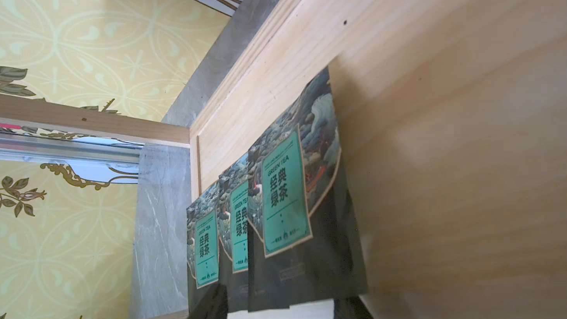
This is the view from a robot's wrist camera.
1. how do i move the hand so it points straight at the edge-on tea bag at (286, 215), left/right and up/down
Right: 0.2 inches and up: 0.3 inches
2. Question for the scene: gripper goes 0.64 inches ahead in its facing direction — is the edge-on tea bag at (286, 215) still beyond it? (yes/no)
Yes
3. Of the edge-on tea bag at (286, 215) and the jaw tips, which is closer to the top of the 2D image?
The edge-on tea bag at (286, 215)
